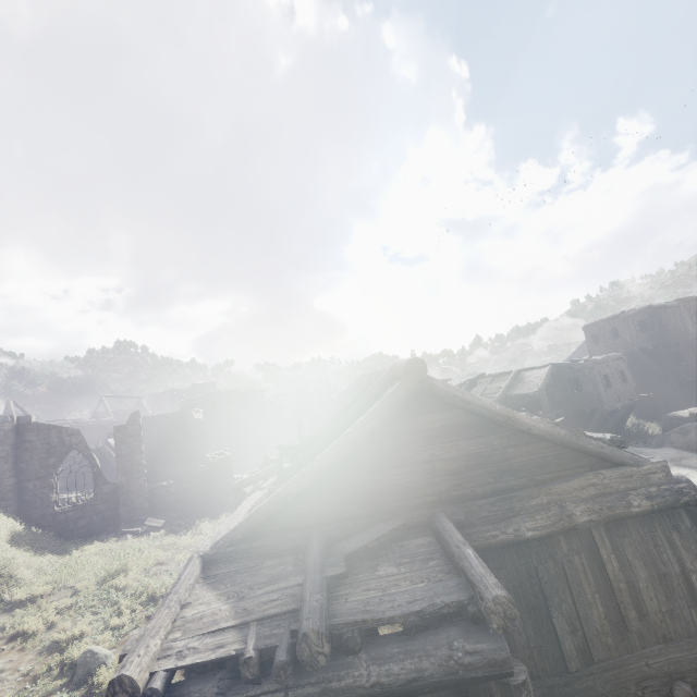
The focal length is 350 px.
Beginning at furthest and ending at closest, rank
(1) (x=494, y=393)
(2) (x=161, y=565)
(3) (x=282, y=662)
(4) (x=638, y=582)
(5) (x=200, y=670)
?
1. (1) (x=494, y=393)
2. (2) (x=161, y=565)
3. (4) (x=638, y=582)
4. (5) (x=200, y=670)
5. (3) (x=282, y=662)

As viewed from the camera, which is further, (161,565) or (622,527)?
(161,565)

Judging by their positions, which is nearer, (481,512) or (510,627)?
(510,627)

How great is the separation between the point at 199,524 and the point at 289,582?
16125 mm

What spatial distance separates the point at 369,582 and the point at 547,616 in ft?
11.7

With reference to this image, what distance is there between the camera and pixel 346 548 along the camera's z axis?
587 centimetres

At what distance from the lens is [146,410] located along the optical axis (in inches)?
1938

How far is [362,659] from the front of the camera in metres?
4.14

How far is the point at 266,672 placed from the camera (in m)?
4.20

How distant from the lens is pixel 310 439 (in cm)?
1939

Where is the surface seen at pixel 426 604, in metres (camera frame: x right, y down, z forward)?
(0.99, 3.25, 4.41)

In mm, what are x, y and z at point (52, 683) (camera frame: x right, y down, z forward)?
(-6754, 7650, 7961)

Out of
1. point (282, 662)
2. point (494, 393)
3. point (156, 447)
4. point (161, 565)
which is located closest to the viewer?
point (282, 662)

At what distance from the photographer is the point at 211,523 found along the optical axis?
18172 millimetres

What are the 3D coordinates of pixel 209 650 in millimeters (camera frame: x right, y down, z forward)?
(-1737, 3780, 4359)

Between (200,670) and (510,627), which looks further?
(200,670)

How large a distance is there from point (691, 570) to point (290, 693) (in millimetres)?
7133

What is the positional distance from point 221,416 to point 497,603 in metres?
41.4

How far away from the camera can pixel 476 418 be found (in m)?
6.72

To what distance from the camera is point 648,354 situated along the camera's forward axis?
2814cm

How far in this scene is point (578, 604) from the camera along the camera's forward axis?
6086 mm

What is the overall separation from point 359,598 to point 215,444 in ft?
149

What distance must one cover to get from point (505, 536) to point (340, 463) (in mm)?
3256
